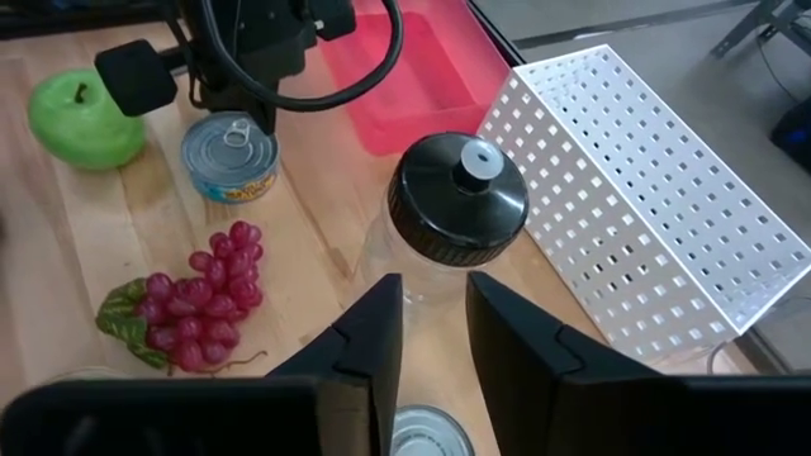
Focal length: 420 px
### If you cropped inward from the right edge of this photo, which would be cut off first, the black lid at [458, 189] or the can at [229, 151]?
The black lid

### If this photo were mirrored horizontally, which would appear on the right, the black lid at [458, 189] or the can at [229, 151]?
The can

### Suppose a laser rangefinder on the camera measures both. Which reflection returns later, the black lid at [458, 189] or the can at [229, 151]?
The can

